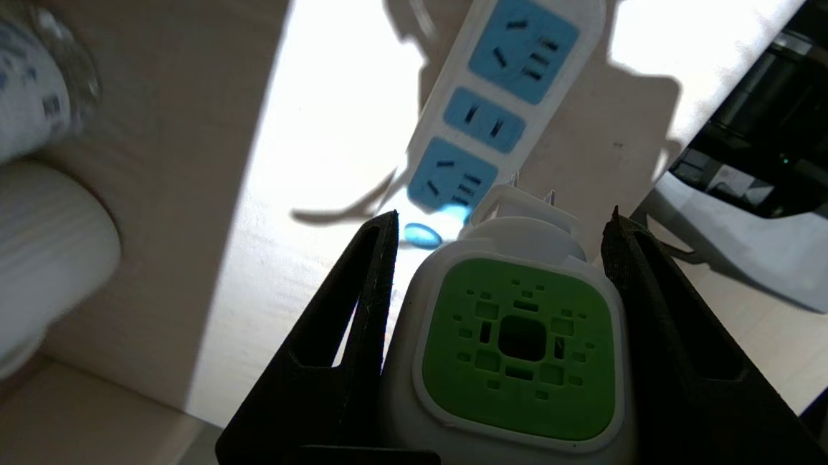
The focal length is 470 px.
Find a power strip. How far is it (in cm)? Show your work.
Position in the image: (495, 102)
Endpoints: (443, 65), (553, 115)
Span in pixels = √((553 − 443)² + (115 − 65)²) = 121 px
Physical span ≈ 5.2 cm
Distance = focal length × physical span / span in pixels = 470 × 5.2 / 121 = 20.2 cm
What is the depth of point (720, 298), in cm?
100.0
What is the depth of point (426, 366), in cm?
8.0
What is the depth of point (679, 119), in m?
0.23
